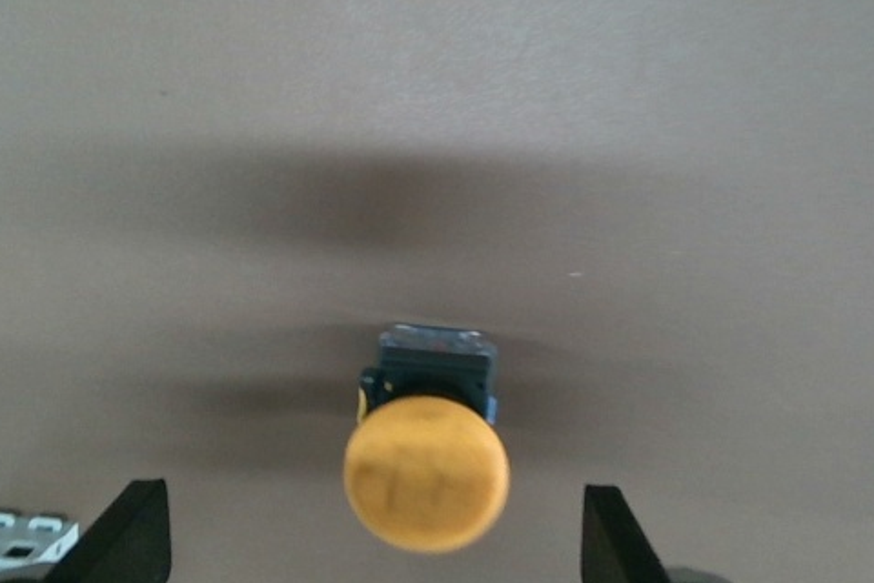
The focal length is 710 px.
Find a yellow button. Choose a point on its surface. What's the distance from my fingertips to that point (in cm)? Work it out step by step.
Where the fingertips would meet: pixel (382, 503), depth ≈ 16.4 cm
Yellow button: pixel (426, 463), depth ≈ 16.2 cm
Forward = object depth - fingertip depth = 16.2 - 16.4 = -0.2 cm
Right of the fingertips ≈ 1.0 cm
Down from the fingertips ≈ -1.0 cm
Straight-line distance = sqrt(forward^2 + right^2 + down^2) = sqrt((-0.2)^2 + 1.0^2 + (-1.0)^2) = 1.4 cm
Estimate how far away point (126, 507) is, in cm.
13.5
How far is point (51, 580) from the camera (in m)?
0.11
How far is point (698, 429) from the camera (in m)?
0.24
